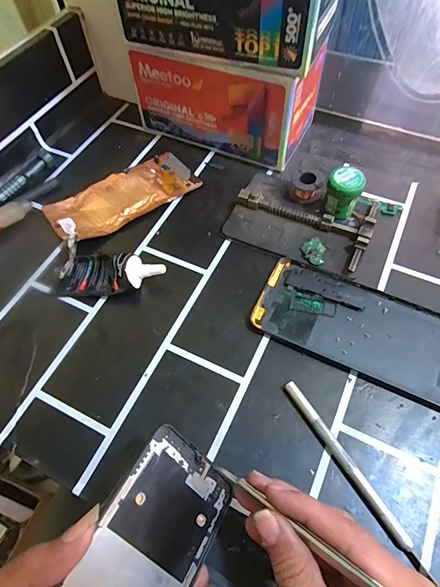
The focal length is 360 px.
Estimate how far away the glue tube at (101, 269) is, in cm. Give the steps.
Endpoints: (61, 263), (165, 273)
True size ≈ 9.0 cm
Size in pixels = sqrt((165 - 61)^2 + (273 - 263)^2) = 104 px
Distance from the camera = focal length * true size / size in pixels = 360 * 9.0 / 104 = 31.2 cm
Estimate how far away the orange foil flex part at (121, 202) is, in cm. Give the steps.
Endpoints: (54, 230), (187, 167)
True size ≈ 15.1 cm
Size in pixels = sqrt((187 - 54)^2 + (230 - 167)^2) = 147 px
Distance from the camera = focal length * true size / size in pixels = 360 * 15.1 / 147 = 37.0 cm
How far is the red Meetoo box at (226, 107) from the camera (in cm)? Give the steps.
Endpoints: (129, 60), (326, 54)
True size ≈ 21.1 cm
Size in pixels = sqrt((326 - 129)^2 + (60 - 54)^2) = 197 px
Distance from the camera = focal length * true size / size in pixels = 360 * 21.1 / 197 = 38.6 cm
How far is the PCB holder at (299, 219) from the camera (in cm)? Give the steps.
Endpoints: (236, 199), (370, 241)
True size ≈ 13.1 cm
Size in pixels = sqrt((370 - 236)^2 + (241 - 199)^2) = 140 px
Distance from the camera = focal length * true size / size in pixels = 360 * 13.1 / 140 = 33.7 cm
